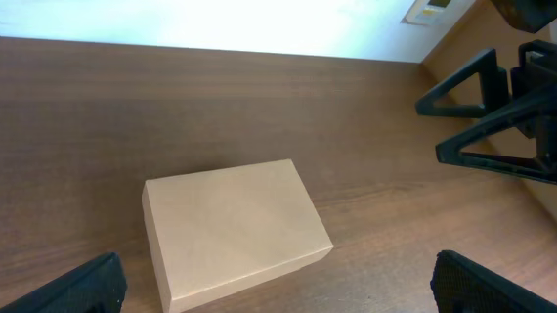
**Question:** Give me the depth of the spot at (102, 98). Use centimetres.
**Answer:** 52.5

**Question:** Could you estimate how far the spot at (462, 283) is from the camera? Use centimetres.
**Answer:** 8.1

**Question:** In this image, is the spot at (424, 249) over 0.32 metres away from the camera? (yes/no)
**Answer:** yes

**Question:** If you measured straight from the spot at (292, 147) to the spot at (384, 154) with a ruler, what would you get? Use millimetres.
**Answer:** 223

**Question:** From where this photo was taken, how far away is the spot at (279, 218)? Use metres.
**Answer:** 0.388

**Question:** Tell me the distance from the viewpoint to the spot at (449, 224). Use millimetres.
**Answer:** 637

